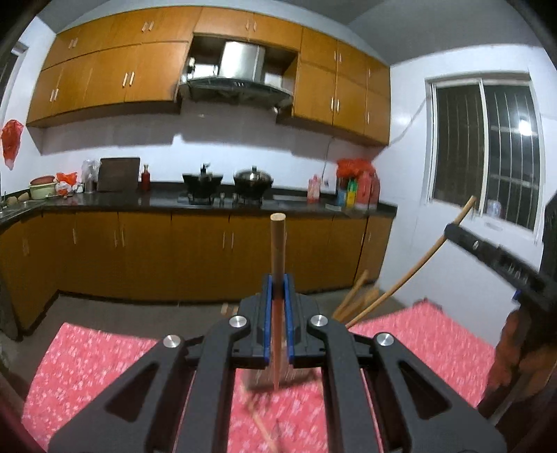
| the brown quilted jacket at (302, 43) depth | Not in frame. |
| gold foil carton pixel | No gold foil carton visible. |
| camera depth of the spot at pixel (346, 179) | 211 centimeters. |
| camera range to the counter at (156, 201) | 125 centimeters. |
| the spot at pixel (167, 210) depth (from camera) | 121 centimeters. |
